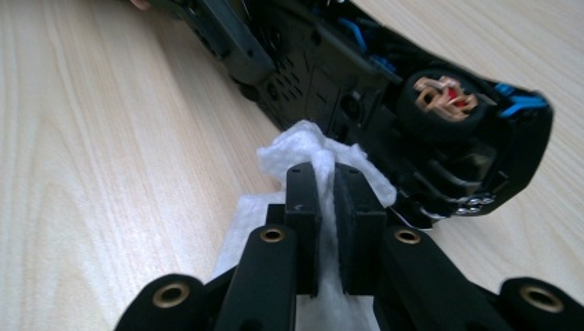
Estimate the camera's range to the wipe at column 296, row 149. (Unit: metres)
0.094
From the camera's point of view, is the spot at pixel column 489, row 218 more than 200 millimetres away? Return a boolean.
False
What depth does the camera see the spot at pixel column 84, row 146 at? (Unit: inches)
5.5
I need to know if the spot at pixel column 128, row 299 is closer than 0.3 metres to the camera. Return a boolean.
True
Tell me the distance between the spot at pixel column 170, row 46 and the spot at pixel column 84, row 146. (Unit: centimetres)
8.1
